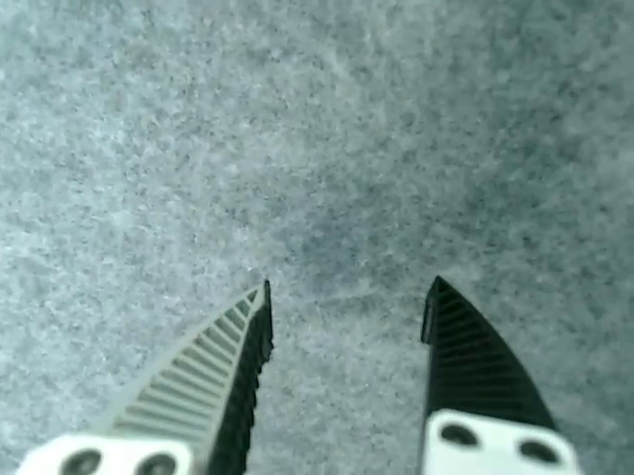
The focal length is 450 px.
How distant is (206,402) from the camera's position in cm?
8.4

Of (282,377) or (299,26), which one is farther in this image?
(282,377)

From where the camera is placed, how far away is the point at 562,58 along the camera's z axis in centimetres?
12.6

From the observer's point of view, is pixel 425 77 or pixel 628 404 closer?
pixel 425 77

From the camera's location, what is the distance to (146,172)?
13.7cm

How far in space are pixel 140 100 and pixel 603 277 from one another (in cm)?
15.3

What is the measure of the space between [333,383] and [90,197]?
0.325 feet

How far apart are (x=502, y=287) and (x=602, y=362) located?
0.045 metres

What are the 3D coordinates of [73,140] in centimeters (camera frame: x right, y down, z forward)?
(-7.2, -3.0, 13.5)

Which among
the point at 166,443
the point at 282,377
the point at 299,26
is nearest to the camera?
the point at 166,443

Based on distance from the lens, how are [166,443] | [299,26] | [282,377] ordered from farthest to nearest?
[282,377] → [299,26] → [166,443]

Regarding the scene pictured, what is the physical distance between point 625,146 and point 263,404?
14.1 centimetres

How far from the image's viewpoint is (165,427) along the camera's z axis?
0.078 meters

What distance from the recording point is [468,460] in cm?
7.0

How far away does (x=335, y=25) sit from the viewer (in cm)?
12.5

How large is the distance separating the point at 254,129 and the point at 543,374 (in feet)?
0.411

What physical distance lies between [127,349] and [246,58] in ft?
0.336

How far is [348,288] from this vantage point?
14.5cm

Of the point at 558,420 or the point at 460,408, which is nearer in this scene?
the point at 460,408

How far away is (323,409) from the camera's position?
0.511ft

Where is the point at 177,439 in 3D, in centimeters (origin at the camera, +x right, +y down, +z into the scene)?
(-2.3, 3.4, 7.5)

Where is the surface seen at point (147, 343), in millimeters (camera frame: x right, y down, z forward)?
(-57, 36, 152)

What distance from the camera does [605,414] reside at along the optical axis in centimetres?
15.6
